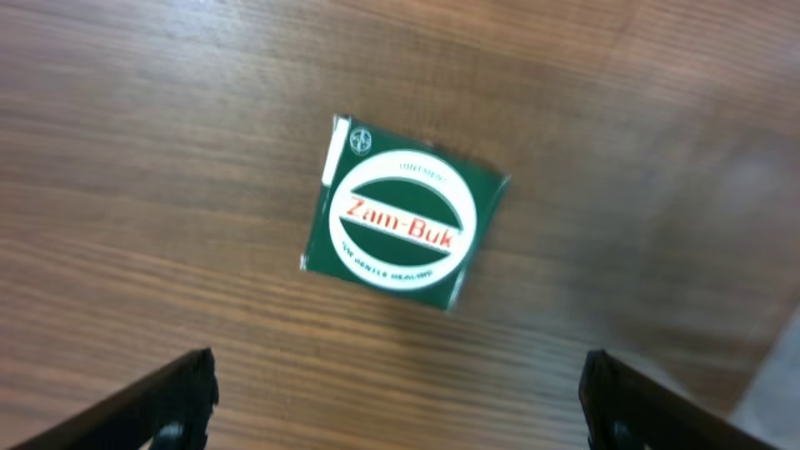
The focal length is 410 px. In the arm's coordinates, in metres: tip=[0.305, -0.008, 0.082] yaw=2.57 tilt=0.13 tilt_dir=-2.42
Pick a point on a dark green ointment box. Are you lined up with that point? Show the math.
Dark green ointment box: at (409, 199)
Going straight down, the gripper lands at: (393, 254)
Error right in the picture ≈ 0.006 m
Error up in the picture ≈ 0.022 m
Picture right, in the arm's axes = (cos(yaw), sin(yaw)) = (cos(2.57), sin(2.57)) = (-0.841, 0.541)
Picture up, in the arm's axes = (-sin(yaw), cos(yaw)) = (-0.541, -0.841)
Move = error right · picture right + error up · picture up = 0.006 · (-0.841, 0.541) + 0.022 · (-0.541, -0.841) = (-0.017, -0.015) m
New position = tip + move = (0.305, -0.008) + (-0.017, -0.015) = (0.288, -0.023) m
Length of the move = √((-0.017)² + (-0.015)²) = 0.023 m
Lined up (within 0.02 m)? 0.023 ≥ 0.02, so no
